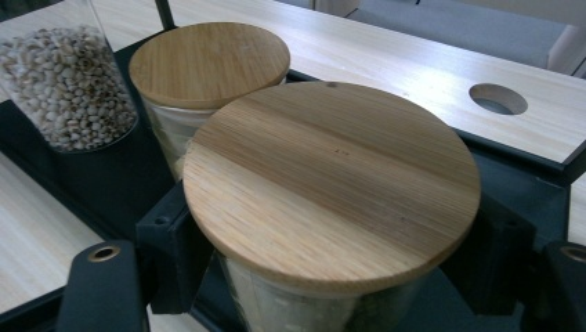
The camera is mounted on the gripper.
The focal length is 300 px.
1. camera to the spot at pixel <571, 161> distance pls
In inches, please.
It's about 9.2 in away.
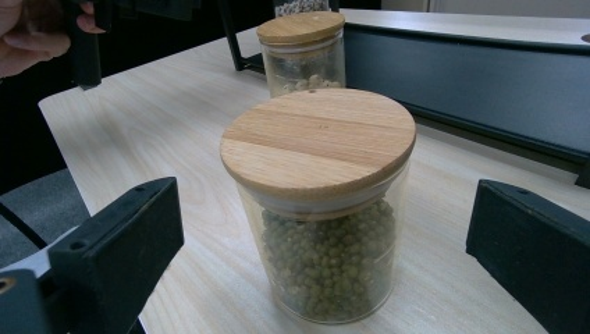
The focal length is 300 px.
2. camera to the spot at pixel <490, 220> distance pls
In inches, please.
It's about 3.3 in away.
